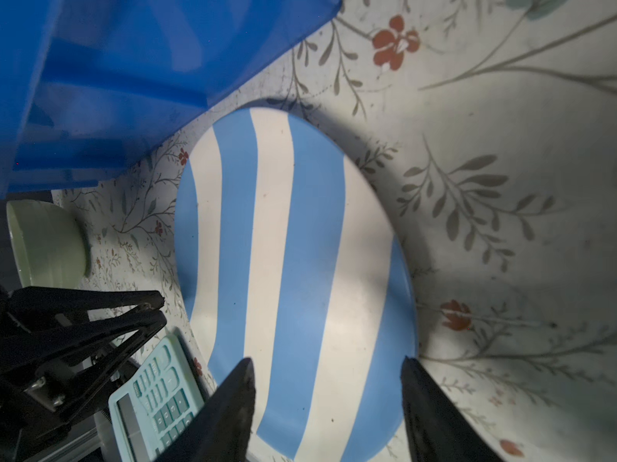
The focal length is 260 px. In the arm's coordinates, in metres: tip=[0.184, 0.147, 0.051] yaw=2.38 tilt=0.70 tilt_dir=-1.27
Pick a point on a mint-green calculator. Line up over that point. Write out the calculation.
Mint-green calculator: at (157, 395)
Going straight down, the gripper lands at: (370, 329)
Offset right in the picture: about -0.230 m
Offset up in the picture: about -0.137 m
Picture right, in the arm's axes = (cos(yaw), sin(yaw)) = (cos(2.38), sin(2.38)) = (-0.724, 0.690)
Picture up, in the arm's axes = (-sin(yaw), cos(yaw)) = (-0.690, -0.724)
Move = offset right * picture right + offset up * picture up = -0.230 * (-0.724, 0.690) + (-0.137) * (-0.690, -0.724) = (0.261, -0.060) m
Target = tip + move = (0.184, 0.147) + (0.261, -0.060) = (0.445, 0.087) m
Distance to move = sqrt(0.261^2 + (-0.060)^2) = 0.268 m
Lined up before the move (within 0.02 m)? 0.268 >= 0.02, so no
